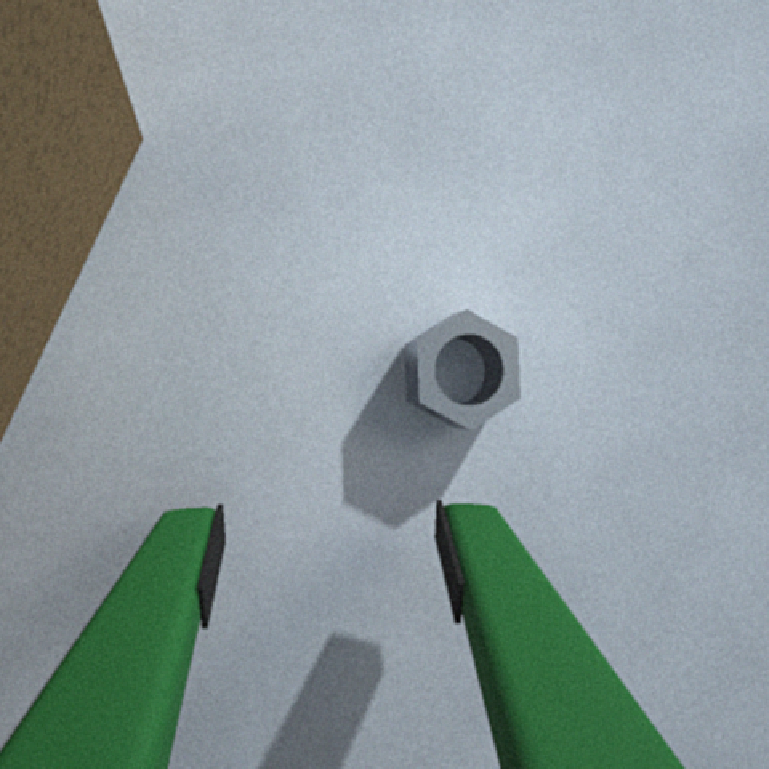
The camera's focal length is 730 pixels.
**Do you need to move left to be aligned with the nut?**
no

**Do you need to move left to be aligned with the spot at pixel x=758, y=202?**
no

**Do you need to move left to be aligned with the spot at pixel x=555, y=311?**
no

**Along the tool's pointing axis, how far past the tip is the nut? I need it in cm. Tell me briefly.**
1.3 cm.

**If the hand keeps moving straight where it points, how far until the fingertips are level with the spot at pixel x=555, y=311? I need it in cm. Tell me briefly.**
2.0 cm more.

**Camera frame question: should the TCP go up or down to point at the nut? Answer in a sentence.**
Go up.

